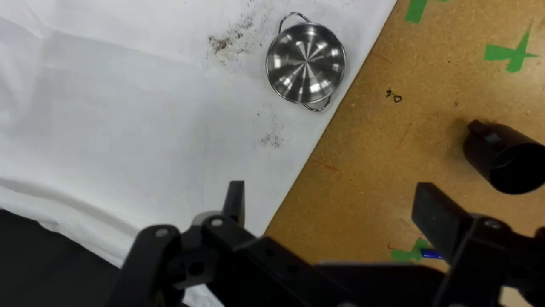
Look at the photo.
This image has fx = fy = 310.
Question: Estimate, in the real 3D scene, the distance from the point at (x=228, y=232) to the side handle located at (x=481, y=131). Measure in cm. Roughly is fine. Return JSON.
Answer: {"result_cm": 53}

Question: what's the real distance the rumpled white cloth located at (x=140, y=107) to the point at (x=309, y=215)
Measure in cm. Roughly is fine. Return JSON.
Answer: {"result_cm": 40}

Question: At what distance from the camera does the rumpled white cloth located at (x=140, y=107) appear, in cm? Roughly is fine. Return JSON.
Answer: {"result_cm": 62}

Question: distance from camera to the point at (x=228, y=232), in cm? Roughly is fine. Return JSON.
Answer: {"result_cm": 11}

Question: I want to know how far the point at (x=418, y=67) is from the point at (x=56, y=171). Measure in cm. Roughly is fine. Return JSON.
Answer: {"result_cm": 78}

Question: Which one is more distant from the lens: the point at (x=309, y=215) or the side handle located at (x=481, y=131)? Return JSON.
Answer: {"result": "point at (x=309, y=215)"}

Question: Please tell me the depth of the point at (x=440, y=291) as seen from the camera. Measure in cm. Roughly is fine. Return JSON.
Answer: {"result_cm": 8}

